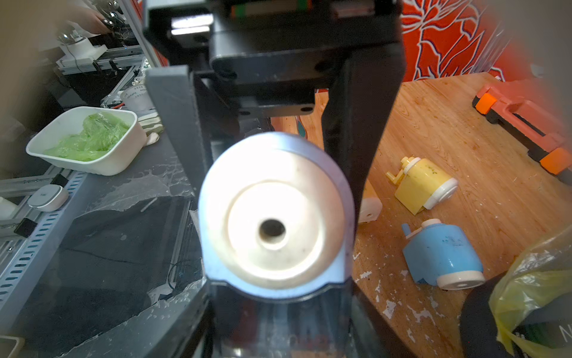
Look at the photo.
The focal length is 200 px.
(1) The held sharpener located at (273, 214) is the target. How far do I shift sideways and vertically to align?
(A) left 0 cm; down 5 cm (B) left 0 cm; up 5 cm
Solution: B
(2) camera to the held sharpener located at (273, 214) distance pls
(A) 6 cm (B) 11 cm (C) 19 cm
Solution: A
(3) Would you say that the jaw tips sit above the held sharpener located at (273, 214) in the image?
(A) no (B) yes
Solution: A
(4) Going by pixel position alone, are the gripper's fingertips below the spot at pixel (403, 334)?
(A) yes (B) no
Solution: B
